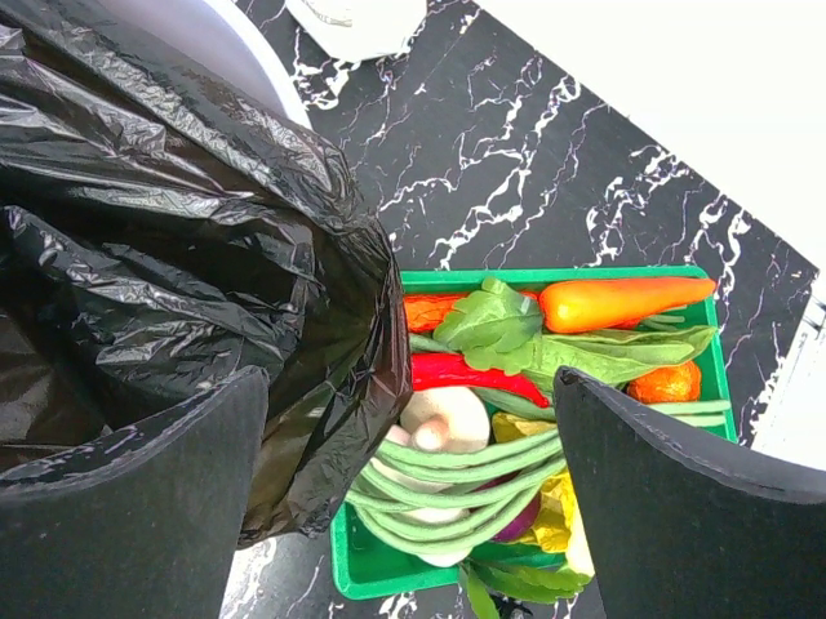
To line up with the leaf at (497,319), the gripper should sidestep right.
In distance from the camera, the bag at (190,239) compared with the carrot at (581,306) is closer.
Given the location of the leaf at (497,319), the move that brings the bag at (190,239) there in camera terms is 0.154 m to the right, 0.032 m down and 0.240 m forward.
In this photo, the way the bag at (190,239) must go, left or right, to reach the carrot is right.
